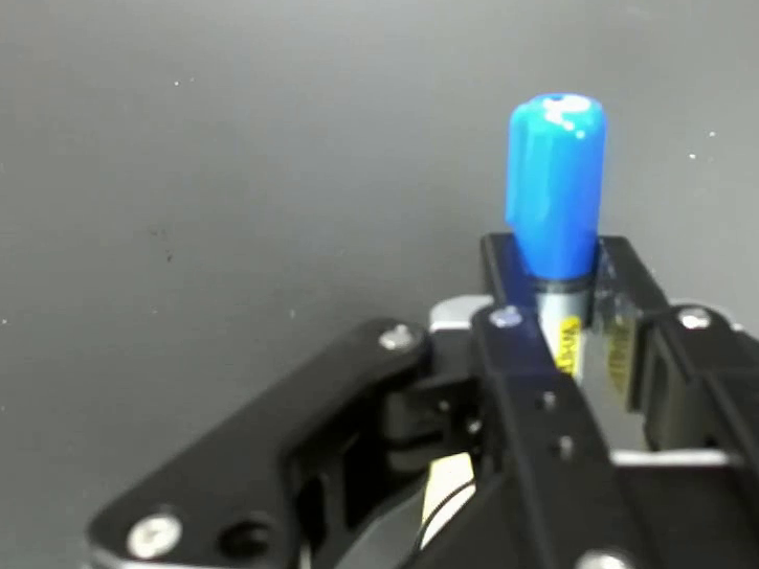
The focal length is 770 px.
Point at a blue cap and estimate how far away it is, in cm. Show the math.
Pixel: (559, 124)
Endpoints: (507, 183), (601, 189)
Size in pixels = sqrt((601 - 507)**2 + (189 - 183)**2) = 94 px
True size ~ 2.0 cm
Depth = focal length * true size / size in pixels = 770 * 2.0 / 94 = 16.4 cm
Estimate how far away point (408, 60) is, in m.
0.36
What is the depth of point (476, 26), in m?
0.35
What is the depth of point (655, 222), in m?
0.36
